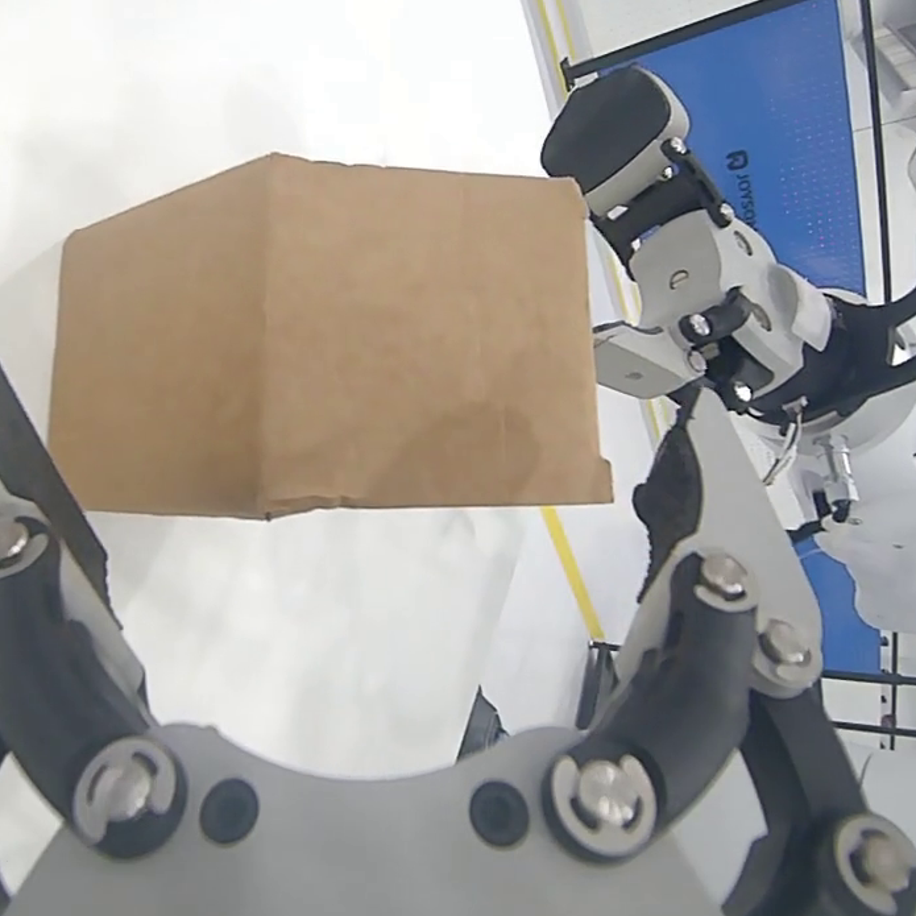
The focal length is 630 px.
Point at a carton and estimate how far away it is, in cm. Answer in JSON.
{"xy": [314, 316], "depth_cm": 13.7}
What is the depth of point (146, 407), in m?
0.153
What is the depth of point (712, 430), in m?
0.109
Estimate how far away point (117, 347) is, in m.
0.163
